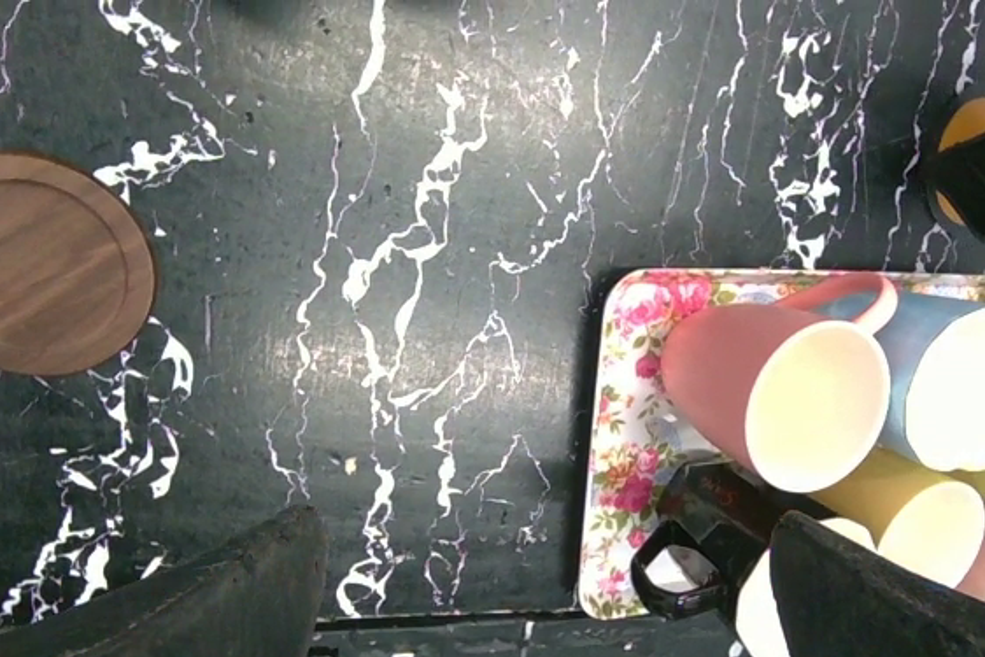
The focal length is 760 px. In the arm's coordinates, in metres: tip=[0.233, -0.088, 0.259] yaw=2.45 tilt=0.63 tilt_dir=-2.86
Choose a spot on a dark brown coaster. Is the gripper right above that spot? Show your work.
Dark brown coaster: at (25, 263)
Where the gripper would land: (355, 294)
Offset right in the image ≈ -0.130 m
Offset up in the image ≈ 0.024 m
Image right, in the arm's axes = (cos(yaw), sin(yaw)) = (cos(2.45), sin(2.45)) = (-0.770, 0.638)
Image up, in the arm's axes = (-sin(yaw), cos(yaw)) = (-0.638, -0.770)
Move = offset right × image right + offset up × image up = -0.130 × (-0.770, 0.638) + 0.024 × (-0.638, -0.770) = (0.085, -0.101) m
Goal = tip + move = (0.233, -0.088) + (0.085, -0.101) = (0.318, -0.189) m
Distance to move = √(0.085² + (-0.101)²) = 0.132 m
Lined up (within 0.02 m)? 0.132 ≥ 0.02, so no
